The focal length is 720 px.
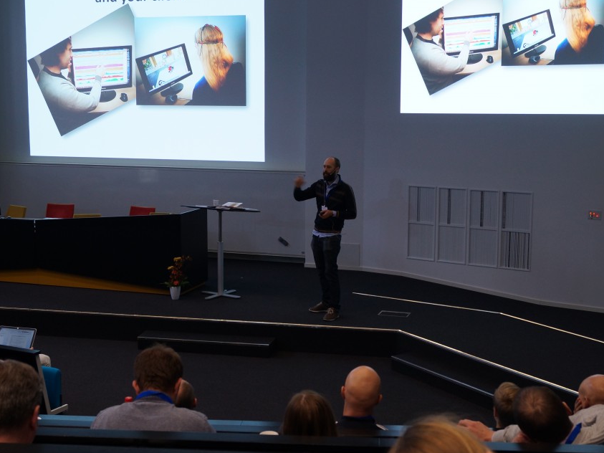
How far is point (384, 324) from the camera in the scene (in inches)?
265

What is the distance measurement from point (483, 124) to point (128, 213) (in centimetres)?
528

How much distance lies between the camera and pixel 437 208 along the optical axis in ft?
28.1

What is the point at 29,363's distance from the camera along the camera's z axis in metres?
3.57

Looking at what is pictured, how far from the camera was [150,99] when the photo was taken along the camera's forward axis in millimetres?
10276

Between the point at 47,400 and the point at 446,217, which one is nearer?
the point at 47,400

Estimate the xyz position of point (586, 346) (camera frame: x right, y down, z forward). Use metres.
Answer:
(2.43, 1.03, 6.14)

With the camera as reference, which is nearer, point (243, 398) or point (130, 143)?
point (243, 398)

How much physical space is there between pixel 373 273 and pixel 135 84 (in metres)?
4.39

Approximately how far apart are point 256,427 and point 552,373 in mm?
3225

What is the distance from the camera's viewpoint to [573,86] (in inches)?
298

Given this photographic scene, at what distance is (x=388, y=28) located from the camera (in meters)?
8.70

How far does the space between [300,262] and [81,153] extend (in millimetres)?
3735

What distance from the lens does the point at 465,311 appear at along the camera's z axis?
23.7 feet

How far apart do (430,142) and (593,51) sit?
2.03m

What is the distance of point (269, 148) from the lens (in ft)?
32.6

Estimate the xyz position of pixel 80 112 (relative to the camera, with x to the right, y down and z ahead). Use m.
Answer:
(-3.26, -1.68, 10.62)

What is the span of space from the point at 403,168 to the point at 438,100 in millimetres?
917

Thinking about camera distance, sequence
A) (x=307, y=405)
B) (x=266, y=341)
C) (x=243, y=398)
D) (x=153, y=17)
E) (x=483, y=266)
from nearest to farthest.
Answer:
1. (x=307, y=405)
2. (x=243, y=398)
3. (x=266, y=341)
4. (x=483, y=266)
5. (x=153, y=17)

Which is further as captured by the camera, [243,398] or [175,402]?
[243,398]

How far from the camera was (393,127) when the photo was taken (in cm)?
881

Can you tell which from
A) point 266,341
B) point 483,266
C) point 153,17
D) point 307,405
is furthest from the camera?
point 153,17

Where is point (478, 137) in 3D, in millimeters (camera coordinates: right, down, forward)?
(2007, -1016, 8166)
